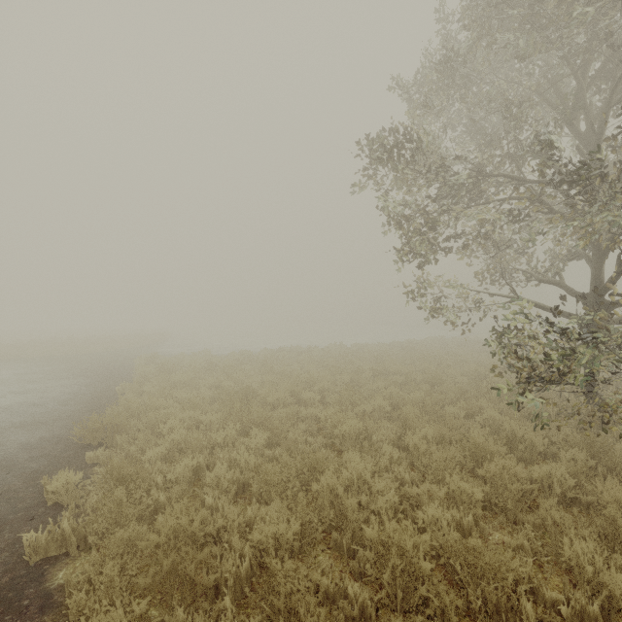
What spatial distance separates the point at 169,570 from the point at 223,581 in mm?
538

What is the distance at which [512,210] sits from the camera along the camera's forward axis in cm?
725

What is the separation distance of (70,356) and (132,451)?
18.8 metres

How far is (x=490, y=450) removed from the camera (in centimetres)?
510

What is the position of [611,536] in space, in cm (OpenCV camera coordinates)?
(335, 251, 346)

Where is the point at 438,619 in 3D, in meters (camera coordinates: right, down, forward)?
(1.11, 2.68, 2.70)

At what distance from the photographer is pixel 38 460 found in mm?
5984

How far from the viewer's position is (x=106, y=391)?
11.2 meters

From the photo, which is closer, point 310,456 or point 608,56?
point 310,456

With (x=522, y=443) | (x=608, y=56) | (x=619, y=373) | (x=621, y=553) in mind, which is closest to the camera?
(x=621, y=553)

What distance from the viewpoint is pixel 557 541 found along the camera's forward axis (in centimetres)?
350

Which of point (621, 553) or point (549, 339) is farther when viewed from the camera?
point (549, 339)

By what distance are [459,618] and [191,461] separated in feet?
13.6

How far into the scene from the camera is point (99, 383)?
40.8 ft

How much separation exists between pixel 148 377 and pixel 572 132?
15002 millimetres

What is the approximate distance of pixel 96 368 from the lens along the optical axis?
1560cm

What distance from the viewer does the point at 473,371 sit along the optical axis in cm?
1164

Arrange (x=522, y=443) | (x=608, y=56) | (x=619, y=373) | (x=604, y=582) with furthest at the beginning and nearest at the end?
(x=608, y=56)
(x=522, y=443)
(x=619, y=373)
(x=604, y=582)

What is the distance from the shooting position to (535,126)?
25.2ft

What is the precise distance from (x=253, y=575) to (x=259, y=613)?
2.37ft

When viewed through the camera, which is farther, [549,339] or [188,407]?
[188,407]

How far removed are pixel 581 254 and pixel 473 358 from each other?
375 inches

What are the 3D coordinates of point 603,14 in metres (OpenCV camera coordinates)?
(5.45, -5.54, 5.80)
